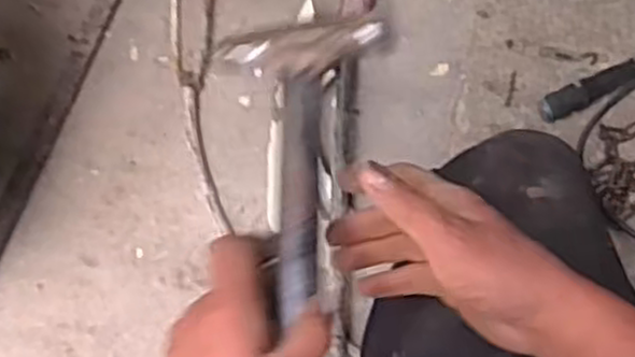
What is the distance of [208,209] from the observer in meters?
0.90

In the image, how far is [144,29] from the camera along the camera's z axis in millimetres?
929

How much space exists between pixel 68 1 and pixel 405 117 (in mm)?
389

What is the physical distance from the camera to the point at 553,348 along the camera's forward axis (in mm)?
447

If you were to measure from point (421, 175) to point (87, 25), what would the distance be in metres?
0.55

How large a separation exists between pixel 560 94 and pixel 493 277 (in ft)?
1.36

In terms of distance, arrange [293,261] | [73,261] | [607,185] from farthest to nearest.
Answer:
[73,261]
[607,185]
[293,261]

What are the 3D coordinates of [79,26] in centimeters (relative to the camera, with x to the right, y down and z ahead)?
(-24.8, -16.2, 94.7)

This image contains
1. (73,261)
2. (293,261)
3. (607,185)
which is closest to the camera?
(293,261)

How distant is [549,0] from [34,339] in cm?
67.1

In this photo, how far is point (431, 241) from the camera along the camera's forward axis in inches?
17.94

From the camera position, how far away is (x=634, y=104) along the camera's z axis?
0.83m

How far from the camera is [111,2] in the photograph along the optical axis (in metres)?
0.94

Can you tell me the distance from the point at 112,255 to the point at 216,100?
0.20 m

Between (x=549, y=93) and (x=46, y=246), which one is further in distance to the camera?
(x=46, y=246)

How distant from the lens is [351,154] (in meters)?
0.86

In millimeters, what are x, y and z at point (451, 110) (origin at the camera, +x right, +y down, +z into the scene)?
(141, -72, 844)

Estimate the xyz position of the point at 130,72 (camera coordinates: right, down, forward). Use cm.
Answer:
(-19.4, -11.2, 93.3)

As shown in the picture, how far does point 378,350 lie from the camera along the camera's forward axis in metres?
0.62

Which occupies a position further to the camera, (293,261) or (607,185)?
(607,185)

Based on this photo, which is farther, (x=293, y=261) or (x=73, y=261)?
(x=73, y=261)

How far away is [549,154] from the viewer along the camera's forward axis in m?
0.70

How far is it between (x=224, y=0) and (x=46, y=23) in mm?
200
